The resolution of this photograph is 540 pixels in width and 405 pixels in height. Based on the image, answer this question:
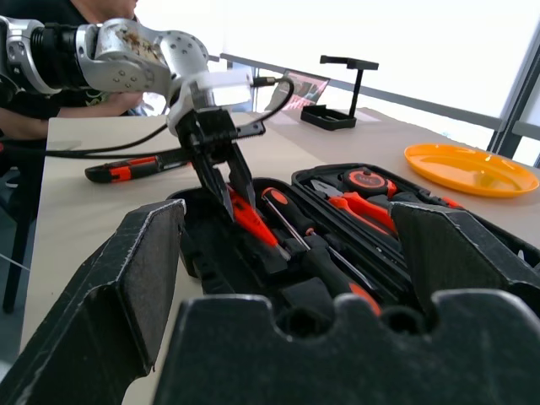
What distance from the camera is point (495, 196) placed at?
0.466m

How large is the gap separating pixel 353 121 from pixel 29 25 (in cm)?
61.6

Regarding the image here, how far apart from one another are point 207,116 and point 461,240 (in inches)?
10.86

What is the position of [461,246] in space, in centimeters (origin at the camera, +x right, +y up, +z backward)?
(4.1, -1.0, -6.8)

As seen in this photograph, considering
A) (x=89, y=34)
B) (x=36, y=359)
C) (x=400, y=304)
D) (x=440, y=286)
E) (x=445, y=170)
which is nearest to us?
(x=36, y=359)

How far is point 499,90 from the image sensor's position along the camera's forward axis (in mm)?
830

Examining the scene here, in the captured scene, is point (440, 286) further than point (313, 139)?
No

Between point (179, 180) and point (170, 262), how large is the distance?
14.06 inches

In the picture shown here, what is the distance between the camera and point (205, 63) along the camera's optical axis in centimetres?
33.0

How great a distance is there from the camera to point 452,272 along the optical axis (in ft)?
0.235

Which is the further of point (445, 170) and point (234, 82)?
point (445, 170)

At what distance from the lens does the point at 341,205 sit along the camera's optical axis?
354 mm

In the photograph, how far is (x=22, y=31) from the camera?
0.999 feet

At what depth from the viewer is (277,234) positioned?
305 mm

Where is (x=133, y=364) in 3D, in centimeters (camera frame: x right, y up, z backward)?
(-2.7, -3.4, -6.7)

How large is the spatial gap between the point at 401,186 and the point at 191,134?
0.879 ft

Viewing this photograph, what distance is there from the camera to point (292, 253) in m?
0.274

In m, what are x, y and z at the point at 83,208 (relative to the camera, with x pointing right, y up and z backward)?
(-0.194, -0.010, -0.351)

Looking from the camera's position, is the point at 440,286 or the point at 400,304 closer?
the point at 440,286

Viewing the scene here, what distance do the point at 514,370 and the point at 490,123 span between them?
1.006 meters

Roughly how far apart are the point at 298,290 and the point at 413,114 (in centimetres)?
92.6

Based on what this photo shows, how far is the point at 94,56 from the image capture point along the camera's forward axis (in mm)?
314

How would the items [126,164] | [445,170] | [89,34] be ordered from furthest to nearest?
1. [445,170]
2. [126,164]
3. [89,34]
